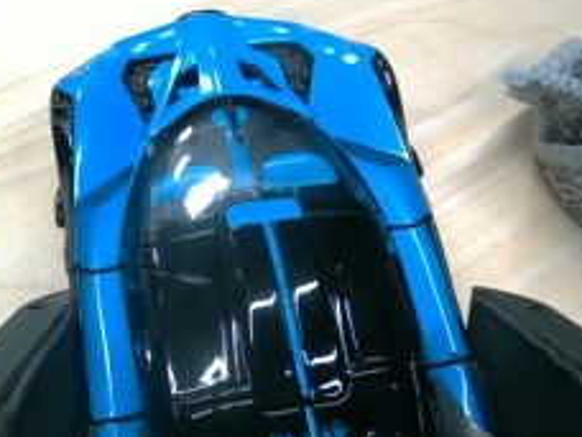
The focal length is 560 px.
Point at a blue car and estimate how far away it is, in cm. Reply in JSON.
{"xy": [284, 382], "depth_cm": 7.5}
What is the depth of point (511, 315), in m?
0.08
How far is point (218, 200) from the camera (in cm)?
8.4
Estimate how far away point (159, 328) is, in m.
0.08
